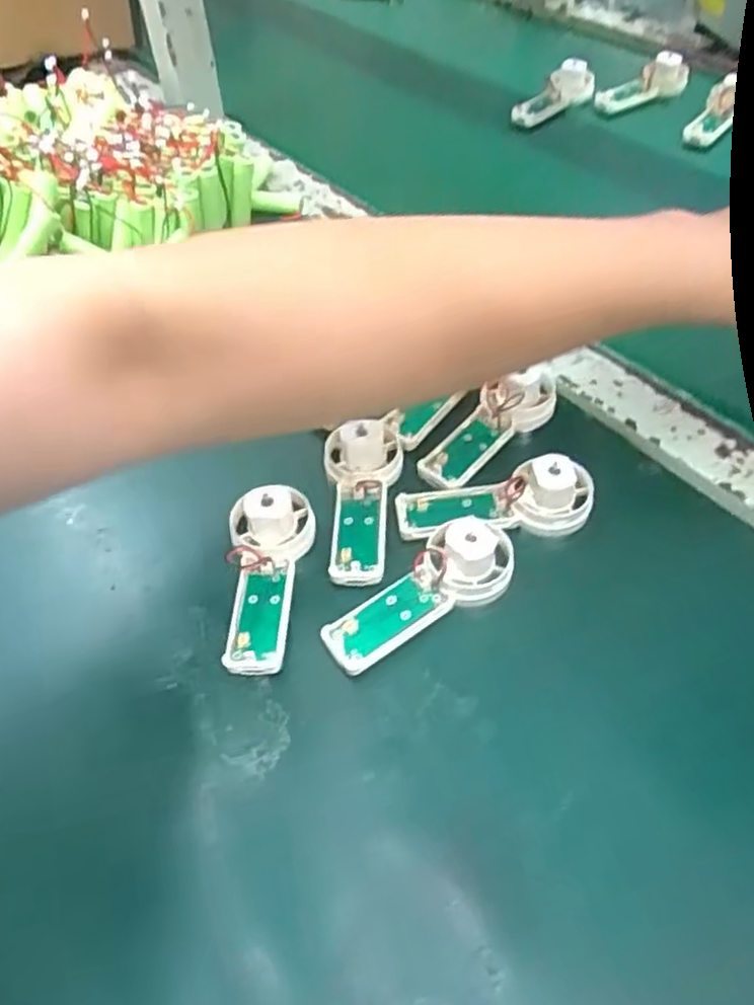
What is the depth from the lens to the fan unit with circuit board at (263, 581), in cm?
33.1
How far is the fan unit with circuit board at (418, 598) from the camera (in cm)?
32.2
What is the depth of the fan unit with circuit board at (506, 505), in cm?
35.3
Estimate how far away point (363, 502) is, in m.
0.345
